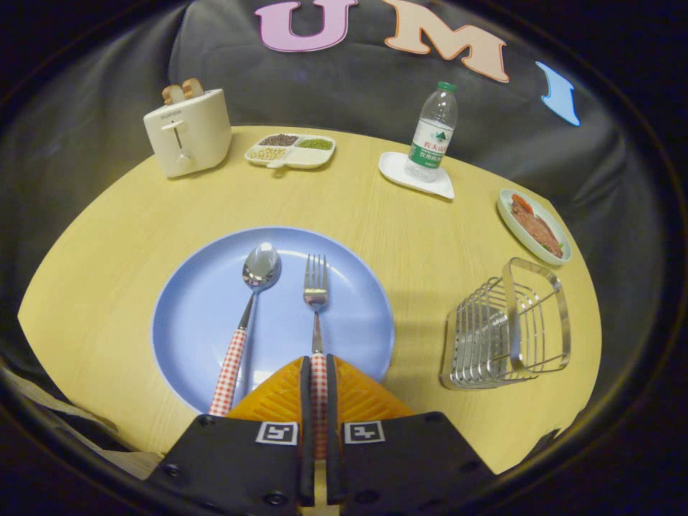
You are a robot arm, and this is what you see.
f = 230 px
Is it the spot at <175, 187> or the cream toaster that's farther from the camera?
spot at <175, 187>
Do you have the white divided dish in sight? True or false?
True
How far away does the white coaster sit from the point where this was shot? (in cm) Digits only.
38.9
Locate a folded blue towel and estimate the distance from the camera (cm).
No folded blue towel visible
